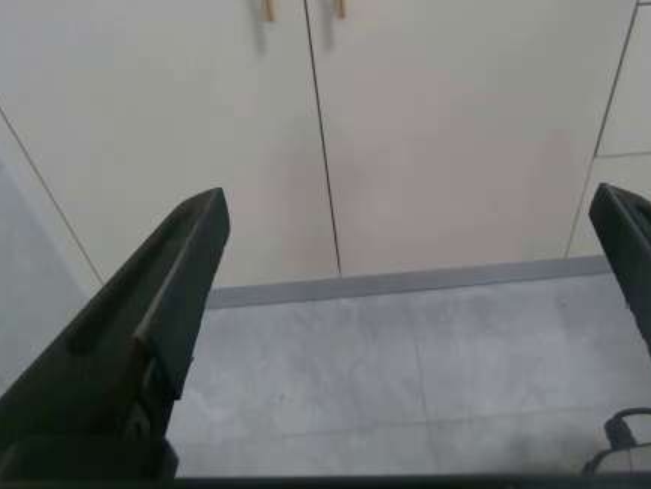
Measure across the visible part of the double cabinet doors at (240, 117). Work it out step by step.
Actual size ~ 81.1 cm
Edge pixels: (6, 117), (602, 117)
Size in the image = 602 - 6 = 596 px
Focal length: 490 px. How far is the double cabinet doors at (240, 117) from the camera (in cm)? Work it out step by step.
Distance from the camera = focal length * actual size / size in the image = 490 * 81.1 / 596 = 66.7 cm
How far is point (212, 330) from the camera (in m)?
0.926
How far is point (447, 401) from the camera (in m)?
0.797
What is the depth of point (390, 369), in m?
0.850
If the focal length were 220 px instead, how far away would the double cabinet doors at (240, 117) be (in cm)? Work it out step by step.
Distance from the camera = focal length * actual size / size in the image = 220 * 81.1 / 596 = 29.9 cm
